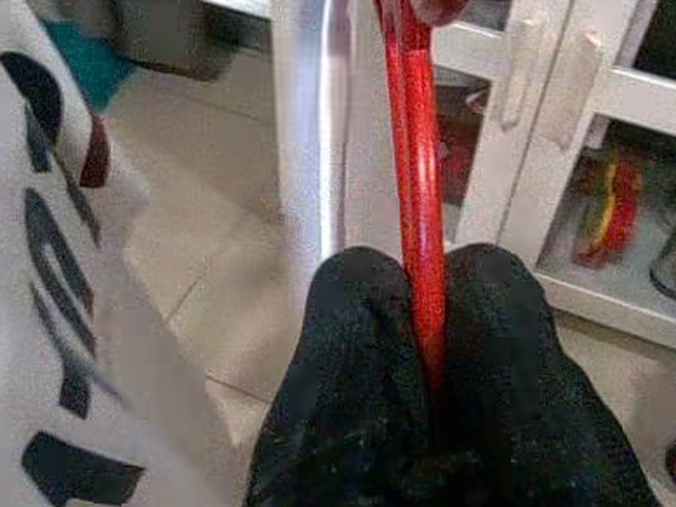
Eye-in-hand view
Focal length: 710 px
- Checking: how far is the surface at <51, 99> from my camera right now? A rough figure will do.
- The surface at <51, 99> sits about 0.37 m away.
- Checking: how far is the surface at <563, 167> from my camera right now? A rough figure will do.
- The surface at <563, 167> sits about 0.85 m away.
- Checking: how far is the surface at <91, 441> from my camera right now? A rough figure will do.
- The surface at <91, 441> sits about 0.30 m away.
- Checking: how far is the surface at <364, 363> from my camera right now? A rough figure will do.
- The surface at <364, 363> sits about 0.07 m away.
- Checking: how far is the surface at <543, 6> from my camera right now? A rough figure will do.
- The surface at <543, 6> sits about 0.71 m away.
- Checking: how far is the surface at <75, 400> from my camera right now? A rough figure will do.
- The surface at <75, 400> sits about 0.30 m away.
